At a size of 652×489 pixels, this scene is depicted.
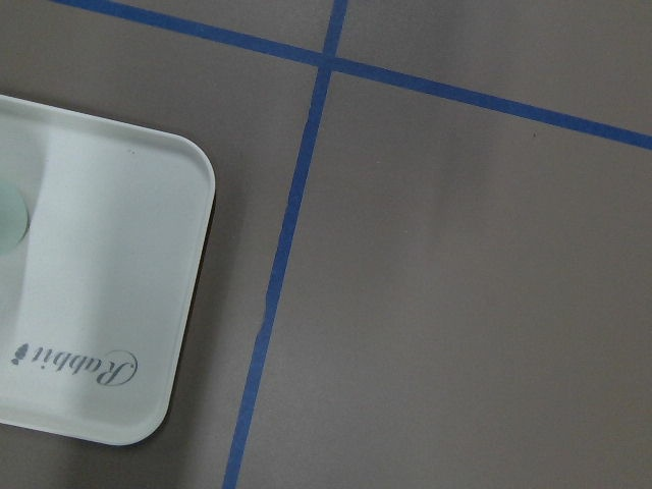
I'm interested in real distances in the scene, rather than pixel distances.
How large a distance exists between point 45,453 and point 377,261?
279 millimetres

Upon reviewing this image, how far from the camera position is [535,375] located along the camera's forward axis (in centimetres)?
35.8

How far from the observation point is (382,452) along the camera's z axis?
354mm

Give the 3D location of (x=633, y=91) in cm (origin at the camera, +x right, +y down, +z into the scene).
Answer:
(23.3, -11.5, 35.5)

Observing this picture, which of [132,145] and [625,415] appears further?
[625,415]

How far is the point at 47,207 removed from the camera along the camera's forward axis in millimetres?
334

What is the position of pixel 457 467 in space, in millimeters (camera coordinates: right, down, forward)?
(101, 169, 357)

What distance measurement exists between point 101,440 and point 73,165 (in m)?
0.196

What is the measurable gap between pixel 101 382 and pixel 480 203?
30.7 cm

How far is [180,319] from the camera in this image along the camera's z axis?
1.115 feet

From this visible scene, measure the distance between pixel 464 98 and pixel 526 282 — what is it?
0.477 ft

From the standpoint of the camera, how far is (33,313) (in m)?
0.336

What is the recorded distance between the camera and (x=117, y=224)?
1.106 feet

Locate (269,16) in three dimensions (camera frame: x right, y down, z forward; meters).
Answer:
(-0.040, -0.164, 0.341)

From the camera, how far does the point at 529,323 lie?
0.356 metres

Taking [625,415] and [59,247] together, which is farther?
[625,415]

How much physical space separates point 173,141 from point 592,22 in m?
0.322

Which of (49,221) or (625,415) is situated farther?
(625,415)

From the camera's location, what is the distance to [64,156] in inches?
13.14

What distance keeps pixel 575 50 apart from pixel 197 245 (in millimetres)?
315

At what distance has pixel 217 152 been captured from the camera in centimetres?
34.2
